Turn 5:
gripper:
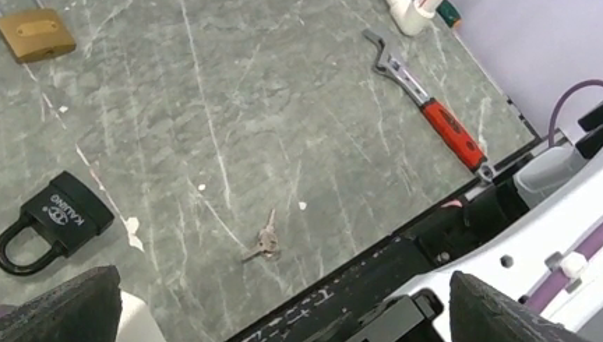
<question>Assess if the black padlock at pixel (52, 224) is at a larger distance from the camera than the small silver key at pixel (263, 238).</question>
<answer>Nope.</answer>
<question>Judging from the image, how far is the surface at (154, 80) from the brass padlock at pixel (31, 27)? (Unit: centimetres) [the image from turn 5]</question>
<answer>~12.0 cm.</answer>
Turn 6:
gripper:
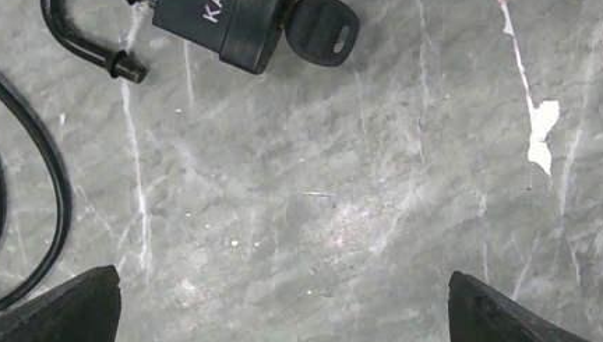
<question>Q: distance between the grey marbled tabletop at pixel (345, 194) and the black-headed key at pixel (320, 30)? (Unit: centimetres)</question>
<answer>~7.9 cm.</answer>
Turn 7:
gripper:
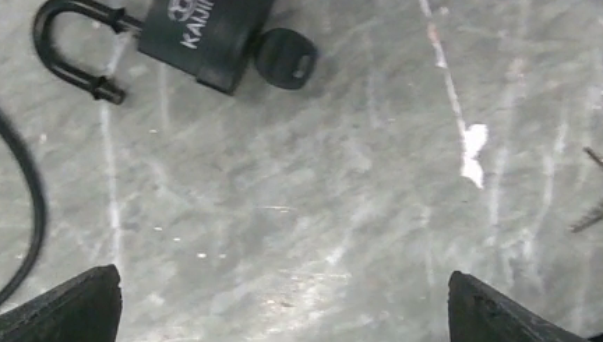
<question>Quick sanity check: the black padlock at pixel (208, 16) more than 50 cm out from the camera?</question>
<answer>Nope.</answer>
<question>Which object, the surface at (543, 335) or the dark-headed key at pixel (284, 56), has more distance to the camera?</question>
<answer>The dark-headed key at pixel (284, 56).</answer>
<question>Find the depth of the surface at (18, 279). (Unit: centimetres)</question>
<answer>~31.0 cm.</answer>
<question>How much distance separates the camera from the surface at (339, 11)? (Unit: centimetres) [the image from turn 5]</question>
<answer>~81.1 cm.</answer>
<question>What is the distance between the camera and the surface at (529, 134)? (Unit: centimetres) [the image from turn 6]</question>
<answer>~26.9 cm.</answer>
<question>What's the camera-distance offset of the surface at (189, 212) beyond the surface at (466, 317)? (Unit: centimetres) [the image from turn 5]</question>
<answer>~42.7 cm.</answer>
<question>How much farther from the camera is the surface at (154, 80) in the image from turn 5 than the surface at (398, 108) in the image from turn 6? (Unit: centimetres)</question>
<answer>34.4 cm.</answer>
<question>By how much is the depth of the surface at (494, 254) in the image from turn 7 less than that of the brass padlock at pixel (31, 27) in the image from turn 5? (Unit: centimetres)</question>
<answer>24.2 cm.</answer>
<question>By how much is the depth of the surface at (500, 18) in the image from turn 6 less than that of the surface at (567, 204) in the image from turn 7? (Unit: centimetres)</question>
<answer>6.0 cm.</answer>
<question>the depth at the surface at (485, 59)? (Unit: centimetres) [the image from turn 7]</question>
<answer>~30.7 cm.</answer>
